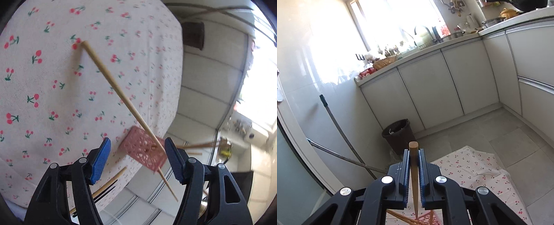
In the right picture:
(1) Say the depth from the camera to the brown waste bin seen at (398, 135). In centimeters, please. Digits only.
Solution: 101.5
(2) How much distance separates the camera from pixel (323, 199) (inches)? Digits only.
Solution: 13.7
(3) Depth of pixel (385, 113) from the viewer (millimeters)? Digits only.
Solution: 1266
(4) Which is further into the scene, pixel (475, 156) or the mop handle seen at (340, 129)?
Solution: mop handle seen at (340, 129)
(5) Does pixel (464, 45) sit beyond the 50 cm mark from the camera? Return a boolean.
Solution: true
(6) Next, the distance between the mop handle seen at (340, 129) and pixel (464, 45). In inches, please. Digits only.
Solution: 44.0
